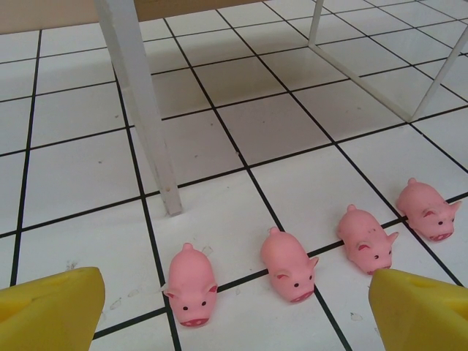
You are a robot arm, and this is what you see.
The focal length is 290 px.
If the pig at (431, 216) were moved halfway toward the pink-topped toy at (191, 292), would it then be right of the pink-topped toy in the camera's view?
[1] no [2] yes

[2] yes

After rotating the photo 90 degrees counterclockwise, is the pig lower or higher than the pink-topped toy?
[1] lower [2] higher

[2] higher

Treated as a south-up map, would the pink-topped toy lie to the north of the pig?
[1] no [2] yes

[2] yes

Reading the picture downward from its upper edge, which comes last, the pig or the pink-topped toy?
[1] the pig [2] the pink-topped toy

[2] the pink-topped toy

